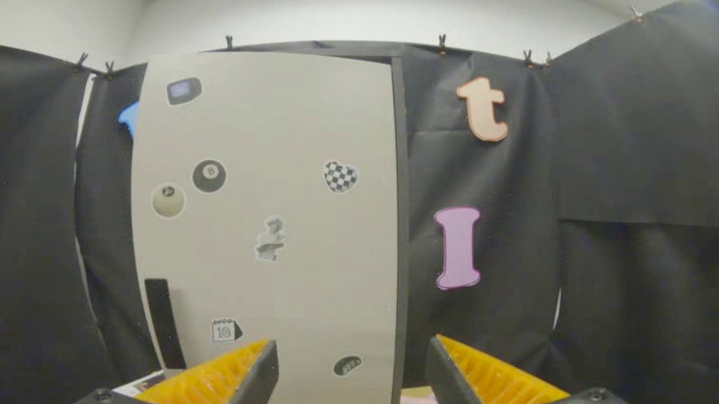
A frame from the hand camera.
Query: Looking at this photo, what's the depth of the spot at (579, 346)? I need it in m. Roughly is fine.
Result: 0.81 metres
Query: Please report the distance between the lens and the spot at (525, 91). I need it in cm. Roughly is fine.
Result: 110 centimetres
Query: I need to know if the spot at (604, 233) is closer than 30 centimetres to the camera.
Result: No
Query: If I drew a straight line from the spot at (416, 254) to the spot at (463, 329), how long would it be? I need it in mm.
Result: 379 millimetres
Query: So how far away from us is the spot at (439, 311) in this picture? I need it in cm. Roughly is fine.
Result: 104 centimetres
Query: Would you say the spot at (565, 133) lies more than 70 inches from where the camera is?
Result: No
